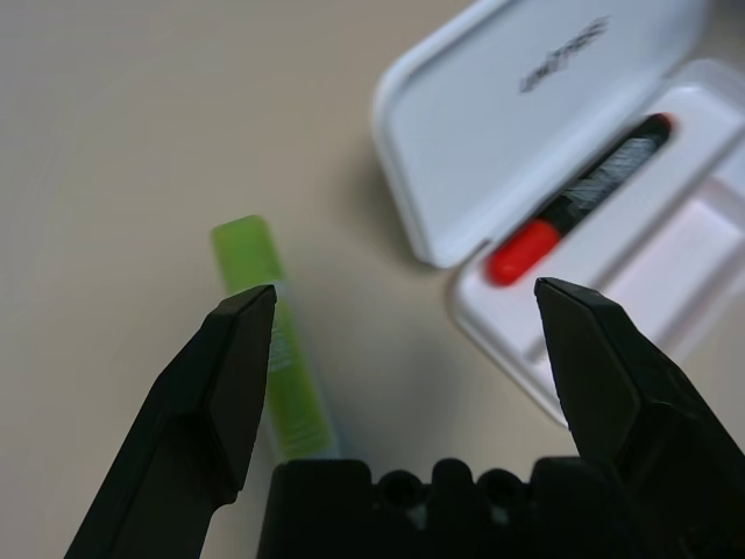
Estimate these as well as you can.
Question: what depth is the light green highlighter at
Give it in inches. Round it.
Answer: It's 7 inches away.

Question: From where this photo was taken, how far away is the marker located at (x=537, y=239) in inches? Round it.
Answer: It's roughly 8 inches from the lens.

